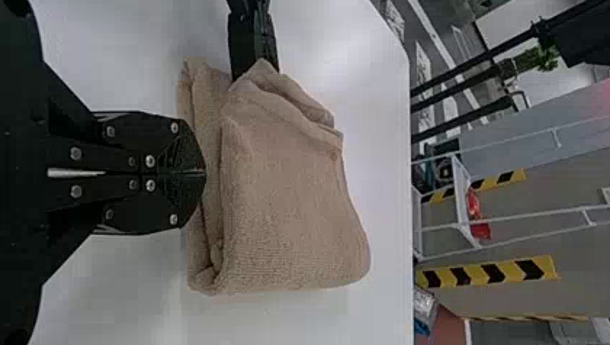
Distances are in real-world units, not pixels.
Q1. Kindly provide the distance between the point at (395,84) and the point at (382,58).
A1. The distance is about 0.061 m.

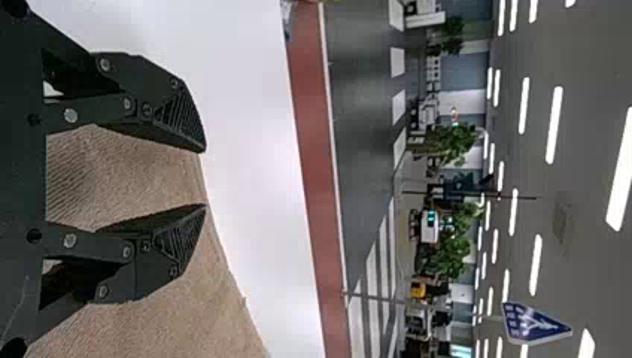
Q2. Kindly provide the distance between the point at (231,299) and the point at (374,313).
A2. The distance is about 4.789 m.

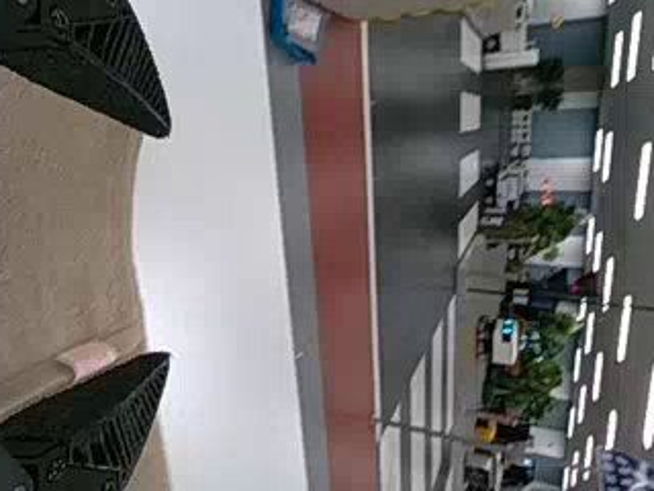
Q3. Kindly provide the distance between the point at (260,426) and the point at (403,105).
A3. The distance is about 3.704 m.

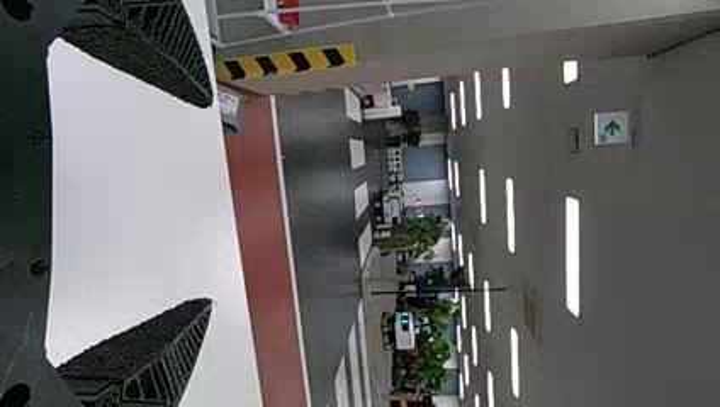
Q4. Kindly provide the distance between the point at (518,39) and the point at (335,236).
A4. The distance is about 3.585 m.

